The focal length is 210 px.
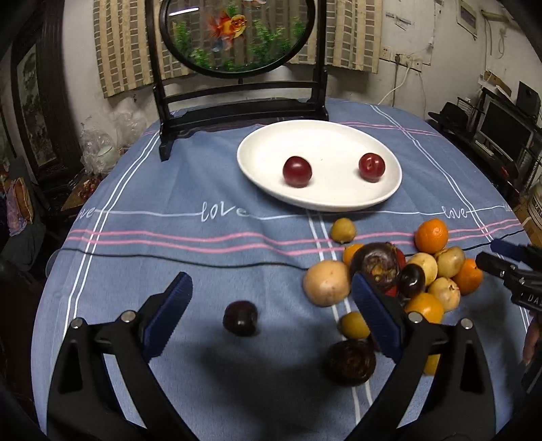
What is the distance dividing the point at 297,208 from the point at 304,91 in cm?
95.0

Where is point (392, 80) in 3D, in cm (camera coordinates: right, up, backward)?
(69.8, 77.3, -86.2)

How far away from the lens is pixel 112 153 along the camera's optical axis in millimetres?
876

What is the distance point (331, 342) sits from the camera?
0.15 m

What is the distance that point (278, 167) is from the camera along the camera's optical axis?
1.036ft

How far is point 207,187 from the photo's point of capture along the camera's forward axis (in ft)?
0.91

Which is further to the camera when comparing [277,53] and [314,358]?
[277,53]

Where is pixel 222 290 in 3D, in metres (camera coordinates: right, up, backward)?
(-0.046, -0.072, -0.185)

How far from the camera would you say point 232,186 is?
28.7 centimetres

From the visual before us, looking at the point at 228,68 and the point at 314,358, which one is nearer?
the point at 314,358

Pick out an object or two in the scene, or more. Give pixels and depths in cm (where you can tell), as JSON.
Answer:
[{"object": "thin black cable", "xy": [169, 259]}, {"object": "monitor", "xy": [505, 132]}, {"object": "lone dark plum", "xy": [241, 318], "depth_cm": 14.8}, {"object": "round goldfish screen", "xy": [237, 102]}, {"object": "white oval plate", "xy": [257, 170], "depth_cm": 30.4}]

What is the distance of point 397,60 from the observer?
2.520 ft

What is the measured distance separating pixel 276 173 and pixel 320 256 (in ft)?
0.49

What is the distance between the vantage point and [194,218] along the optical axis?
24.8cm

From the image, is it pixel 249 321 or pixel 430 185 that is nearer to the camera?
pixel 249 321

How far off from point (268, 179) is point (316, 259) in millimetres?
135

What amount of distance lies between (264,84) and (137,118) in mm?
979

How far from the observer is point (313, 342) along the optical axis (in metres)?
0.15
